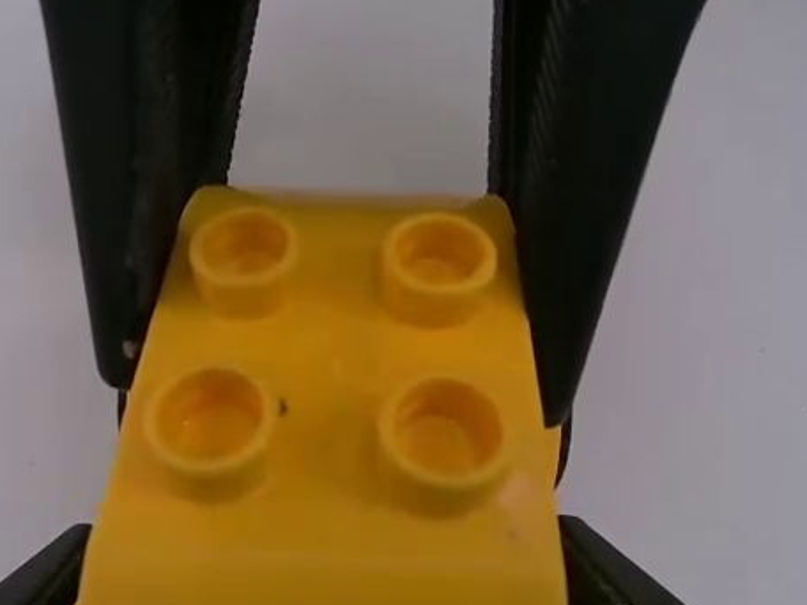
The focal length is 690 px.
wrist-cam vertical offset from the gripper axis to the yellow block at (326,543)	0.034 m up
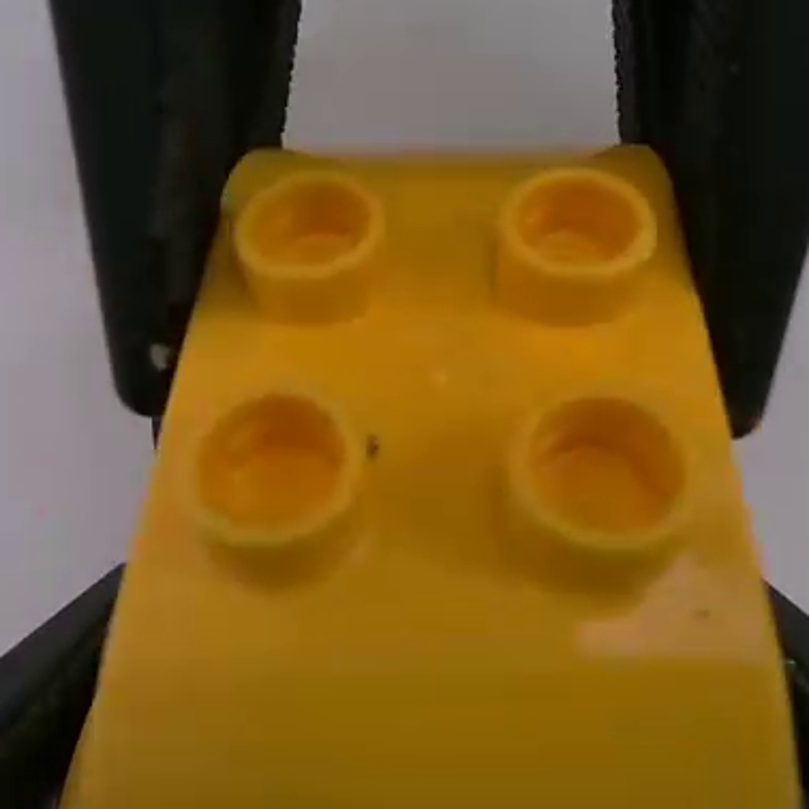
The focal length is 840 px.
wrist-cam vertical offset from the gripper axis to the yellow block at (446,561)	0.035 m up
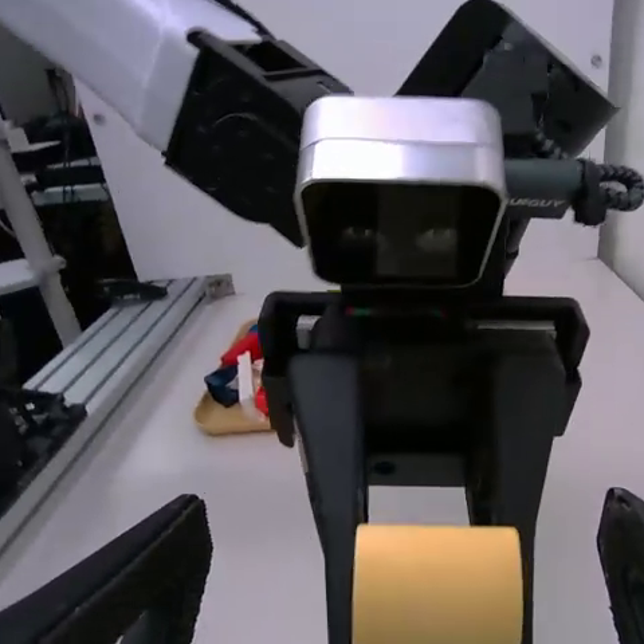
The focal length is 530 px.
wrist-cam vertical offset from the gripper axis to the yellow block at (431,584)	0.012 m down
